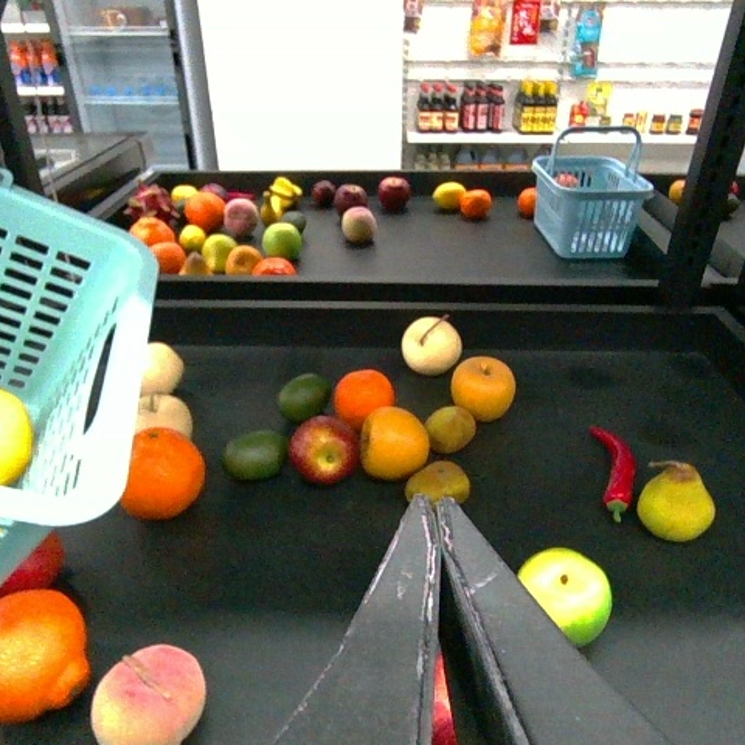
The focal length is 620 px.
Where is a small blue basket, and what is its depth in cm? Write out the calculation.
Location: (593, 204)
Edge pixels: (538, 195), (653, 192)
Apparent span = sqrt((653 - 538)^2 + (195 - 192)^2) = 115 px
Real span: about 25.1 cm
Distance from the camera = focal length * real span / apparent span = 620 * 25.1 / 115 = 135.3 cm
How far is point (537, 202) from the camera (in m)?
1.49
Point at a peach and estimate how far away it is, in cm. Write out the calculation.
Location: (148, 700)
Edge pixels: (93, 694), (205, 694)
Apparent span = 205 - 93 = 112 px
Real span: about 8.0 cm
Distance from the camera = focal length * real span / apparent span = 620 * 8.0 / 112 = 44.3 cm
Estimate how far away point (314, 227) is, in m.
1.52
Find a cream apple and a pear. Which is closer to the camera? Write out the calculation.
Cream apple: at (432, 346), depth: about 90.4 cm
Pear: at (675, 503), depth: about 62.6 cm
Compare the depths: 62.6 < 90.4
Answer: pear
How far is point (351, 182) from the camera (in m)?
1.78
